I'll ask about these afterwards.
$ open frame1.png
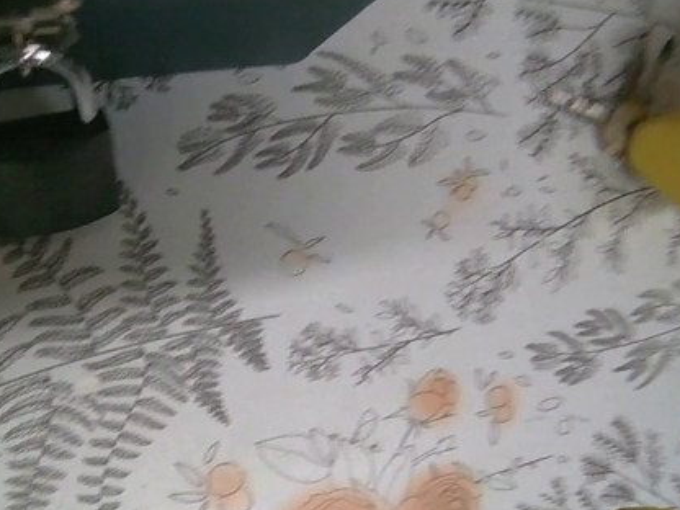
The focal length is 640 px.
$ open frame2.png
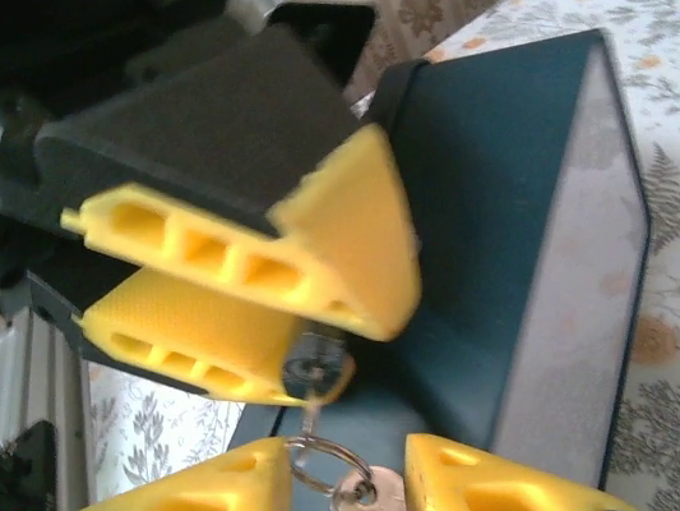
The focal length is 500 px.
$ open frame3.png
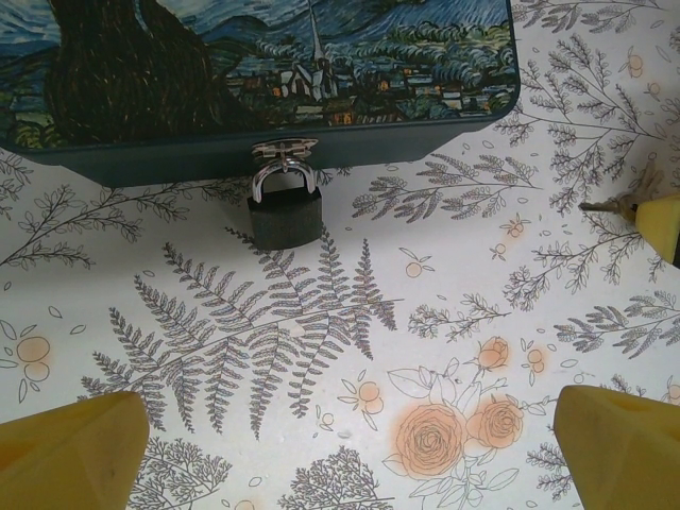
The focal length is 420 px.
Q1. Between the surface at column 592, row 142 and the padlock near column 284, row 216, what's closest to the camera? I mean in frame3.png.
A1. padlock near column 284, row 216

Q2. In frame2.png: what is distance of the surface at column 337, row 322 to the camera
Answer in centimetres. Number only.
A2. 9.5

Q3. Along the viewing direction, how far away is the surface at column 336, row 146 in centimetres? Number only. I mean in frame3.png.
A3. 16.5

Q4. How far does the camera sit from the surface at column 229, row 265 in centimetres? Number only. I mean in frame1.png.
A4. 18.1

